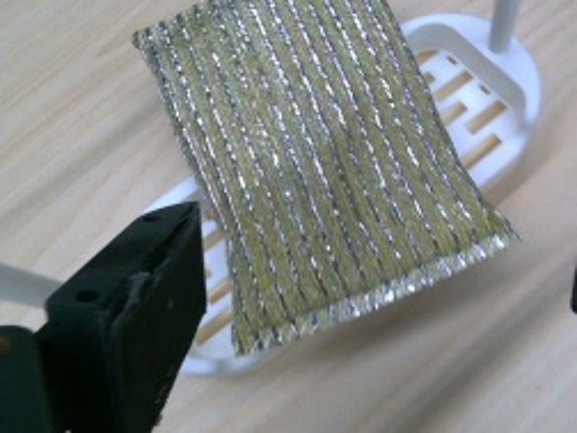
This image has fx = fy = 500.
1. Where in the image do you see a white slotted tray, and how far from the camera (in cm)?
[479, 104], 17.6 cm
